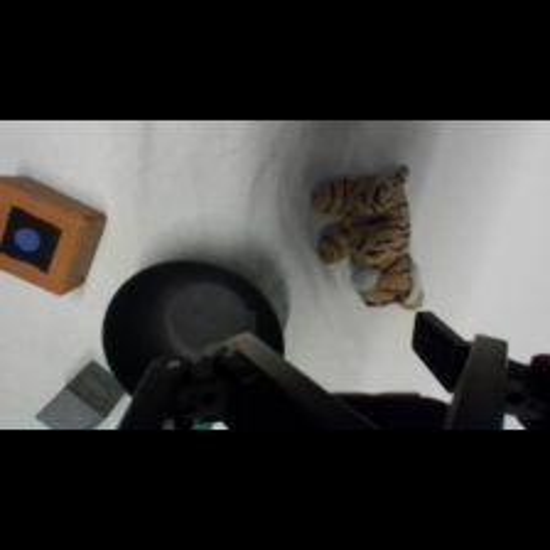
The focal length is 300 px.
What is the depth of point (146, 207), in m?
0.311
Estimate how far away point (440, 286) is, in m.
0.329
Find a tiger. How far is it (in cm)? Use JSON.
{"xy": [369, 239], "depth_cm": 25.5}
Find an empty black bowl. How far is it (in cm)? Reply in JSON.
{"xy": [190, 320], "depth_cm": 34.2}
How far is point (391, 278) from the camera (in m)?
0.281
